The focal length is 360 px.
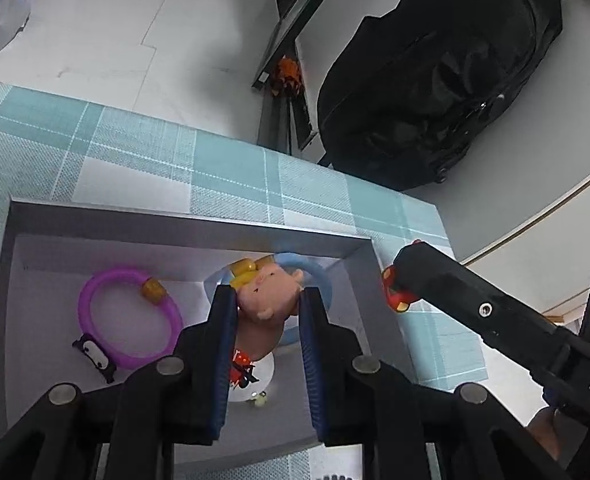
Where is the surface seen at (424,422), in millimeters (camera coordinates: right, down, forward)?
(29, 40, 67)

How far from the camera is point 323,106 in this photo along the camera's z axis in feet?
1.966

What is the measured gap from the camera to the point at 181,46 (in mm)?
968

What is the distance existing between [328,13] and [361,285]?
1.169m

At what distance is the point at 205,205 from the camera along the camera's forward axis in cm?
22.3

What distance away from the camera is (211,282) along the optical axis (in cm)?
18.9

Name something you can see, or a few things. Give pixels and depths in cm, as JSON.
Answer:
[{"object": "grey box", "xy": [180, 222], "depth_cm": 13.8}]

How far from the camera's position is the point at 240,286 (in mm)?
121

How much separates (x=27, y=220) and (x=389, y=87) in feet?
1.538

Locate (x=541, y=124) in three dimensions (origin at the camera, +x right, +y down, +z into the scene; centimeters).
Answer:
(35.2, -15.2, 39.1)

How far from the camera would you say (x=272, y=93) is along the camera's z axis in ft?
3.415

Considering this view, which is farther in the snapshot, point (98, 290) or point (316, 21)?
point (316, 21)

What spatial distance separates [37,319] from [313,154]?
769 mm

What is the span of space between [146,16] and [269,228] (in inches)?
47.01

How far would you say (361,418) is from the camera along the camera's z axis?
72mm

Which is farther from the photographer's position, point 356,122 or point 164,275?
point 356,122

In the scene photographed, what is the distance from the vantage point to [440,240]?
1.176 feet

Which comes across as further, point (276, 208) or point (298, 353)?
point (276, 208)
